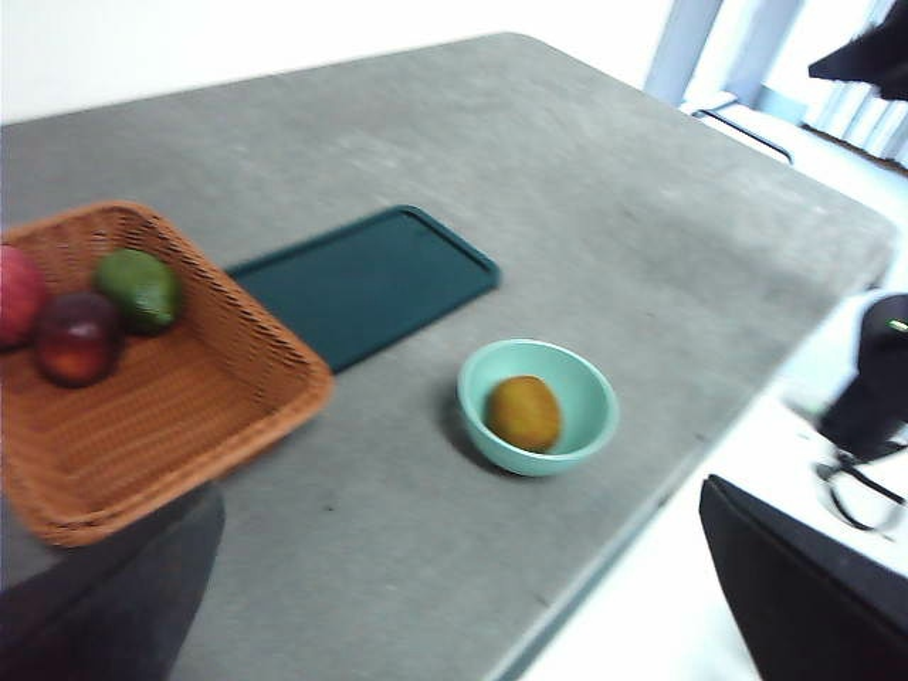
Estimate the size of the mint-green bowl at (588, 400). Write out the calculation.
Actual span ≈ 12.0 cm
Edges: (461, 407), (617, 407)
Apparent span = 617 − 461 = 156 px
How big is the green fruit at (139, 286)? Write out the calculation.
Actual span ≈ 7.3 cm
Edges: (112, 252), (169, 324)
Apparent span = √((169 − 112)² + (324 − 252)²) = 92 px
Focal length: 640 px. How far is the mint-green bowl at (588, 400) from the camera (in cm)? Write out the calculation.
Distance = focal length × actual span / apparent span = 640 × 12.0 / 156 = 49.2 cm
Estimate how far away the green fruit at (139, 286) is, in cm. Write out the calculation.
Distance = focal length × actual span / apparent span = 640 × 7.3 / 92 = 50.8 cm
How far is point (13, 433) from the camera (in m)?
0.407
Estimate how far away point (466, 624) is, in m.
0.408
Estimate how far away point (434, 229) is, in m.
0.710
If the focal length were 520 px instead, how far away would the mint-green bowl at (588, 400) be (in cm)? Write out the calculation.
Distance = focal length × actual span / apparent span = 520 × 12.0 / 156 = 40.0 cm
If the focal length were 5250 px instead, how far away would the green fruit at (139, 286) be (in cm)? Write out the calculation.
Distance = focal length × actual span / apparent span = 5250 × 7.3 / 92 = 416.6 cm
